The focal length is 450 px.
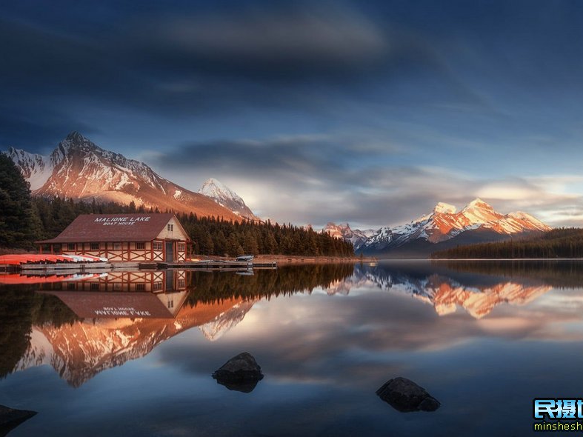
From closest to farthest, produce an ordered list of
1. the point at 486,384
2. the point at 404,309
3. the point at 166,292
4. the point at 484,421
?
the point at 484,421 → the point at 486,384 → the point at 404,309 → the point at 166,292

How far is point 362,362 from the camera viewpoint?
1251cm

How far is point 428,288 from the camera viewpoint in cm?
3895

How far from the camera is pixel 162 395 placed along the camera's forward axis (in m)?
9.74

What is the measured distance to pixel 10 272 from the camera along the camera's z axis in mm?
55265

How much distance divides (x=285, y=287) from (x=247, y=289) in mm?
4426

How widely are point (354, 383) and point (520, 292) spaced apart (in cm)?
2739

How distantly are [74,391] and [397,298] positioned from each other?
79.3 feet

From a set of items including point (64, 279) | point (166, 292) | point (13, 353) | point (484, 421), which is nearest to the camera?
point (484, 421)

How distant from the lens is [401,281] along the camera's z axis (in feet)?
163

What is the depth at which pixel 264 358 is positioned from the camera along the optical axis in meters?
13.0

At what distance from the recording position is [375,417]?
27.6 feet

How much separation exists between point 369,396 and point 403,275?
56905 mm

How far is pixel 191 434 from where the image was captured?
7744 mm

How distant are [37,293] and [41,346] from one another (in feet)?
57.2

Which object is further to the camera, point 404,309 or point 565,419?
point 404,309

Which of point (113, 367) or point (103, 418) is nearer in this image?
point (103, 418)

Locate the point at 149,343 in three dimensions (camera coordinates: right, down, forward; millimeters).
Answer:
(-4609, 4052, 14666)

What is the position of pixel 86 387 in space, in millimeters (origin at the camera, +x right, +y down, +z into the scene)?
(-4682, 3850, 10330)

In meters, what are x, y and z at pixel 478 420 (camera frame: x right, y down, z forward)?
(3.43, 3.70, 8.25)

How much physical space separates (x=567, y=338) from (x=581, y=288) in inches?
960

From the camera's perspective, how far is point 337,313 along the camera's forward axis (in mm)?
22348
